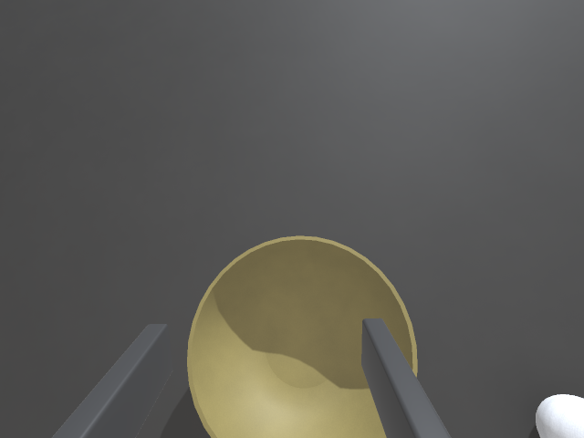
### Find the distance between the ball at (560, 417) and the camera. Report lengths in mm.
Roughly 193 mm.

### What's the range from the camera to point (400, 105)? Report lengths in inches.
Roughly 13.5 in.

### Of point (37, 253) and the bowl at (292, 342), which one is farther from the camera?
Point (37, 253).

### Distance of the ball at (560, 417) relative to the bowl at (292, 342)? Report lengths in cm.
Roughly 18.2 cm.

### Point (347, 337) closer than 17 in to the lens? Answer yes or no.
Yes.

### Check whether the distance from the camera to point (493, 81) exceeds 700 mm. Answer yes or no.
No.

